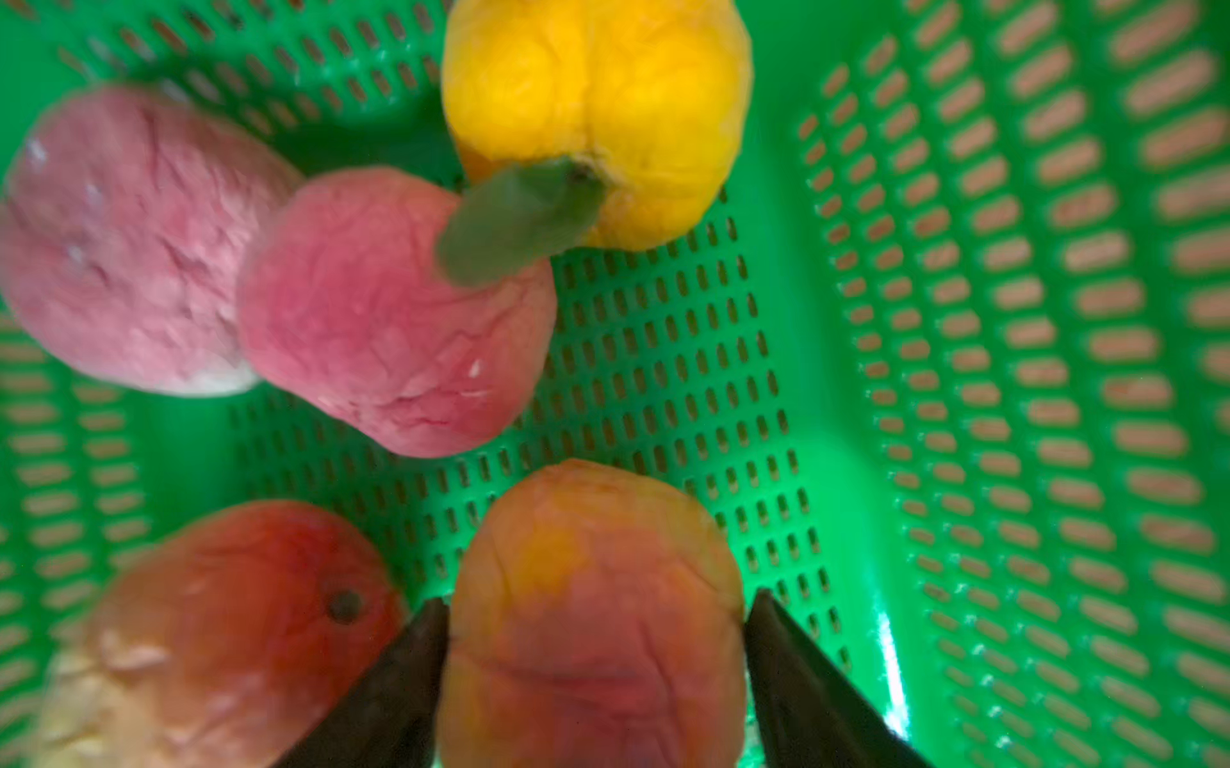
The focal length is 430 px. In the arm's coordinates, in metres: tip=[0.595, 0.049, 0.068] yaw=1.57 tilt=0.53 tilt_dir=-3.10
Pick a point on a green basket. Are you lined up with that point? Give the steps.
Green basket: at (916, 361)
Where the gripper would land: (604, 619)
Offset right in the picture ≈ 0.082 m
Offset up in the picture ≈ 0.056 m
Picture right, in the arm's axes = (cos(yaw), sin(yaw)) = (cos(1.57), sin(1.57)) = (0.001, 1.000)
Picture up, in the arm's axes = (-sin(yaw), cos(yaw)) = (-1.000, 0.001)
Move = offset right × picture right + offset up × picture up = 0.082 × (0.001, 1.000) + 0.056 × (-1.000, 0.001) = (-0.056, 0.082) m
Target = tip + move = (0.595, 0.049) + (-0.056, 0.082) = (0.539, 0.131) m
Length of the move = √((-0.056)² + 0.082²) = 0.099 m
Lined up (within 0.02 m)? 0.099 ≥ 0.02, so no
